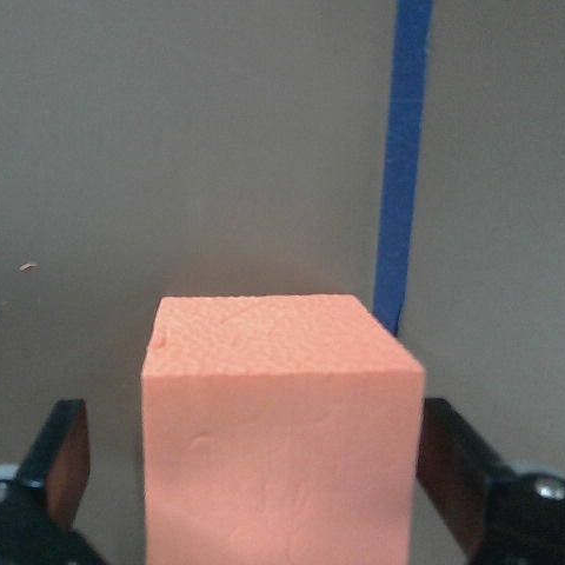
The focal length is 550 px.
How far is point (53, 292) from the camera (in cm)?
17.0
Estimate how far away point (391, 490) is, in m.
0.119
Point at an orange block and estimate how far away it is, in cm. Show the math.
Pixel: (283, 400)
Opposite edges: (144, 430), (418, 430)
Size in pixels = 418 - 144 = 274 px
Actual size ≈ 5.8 cm
Depth = focal length × actual size / size in pixels = 550 × 5.8 / 274 = 11.6 cm
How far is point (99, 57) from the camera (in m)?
0.154
